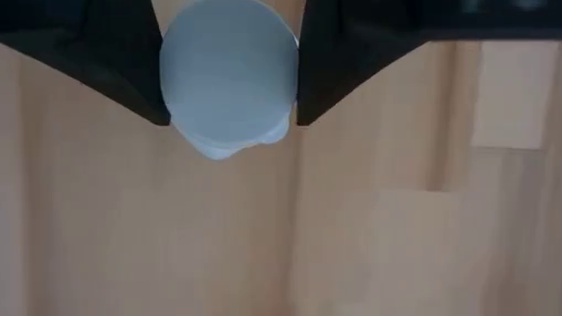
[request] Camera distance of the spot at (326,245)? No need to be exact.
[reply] 0.19 meters.
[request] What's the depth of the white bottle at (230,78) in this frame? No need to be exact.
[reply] 0.10 meters.
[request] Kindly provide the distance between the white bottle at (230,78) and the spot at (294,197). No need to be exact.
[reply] 0.11 meters.
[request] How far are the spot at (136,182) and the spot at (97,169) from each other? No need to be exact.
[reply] 0.02 meters.
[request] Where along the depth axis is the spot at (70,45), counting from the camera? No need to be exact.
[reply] 0.06 meters.
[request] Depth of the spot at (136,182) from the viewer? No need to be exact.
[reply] 0.18 meters.
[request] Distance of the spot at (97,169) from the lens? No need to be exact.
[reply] 0.18 meters.
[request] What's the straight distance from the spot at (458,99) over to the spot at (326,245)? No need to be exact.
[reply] 0.11 meters.
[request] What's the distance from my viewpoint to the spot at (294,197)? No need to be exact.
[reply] 0.19 meters.
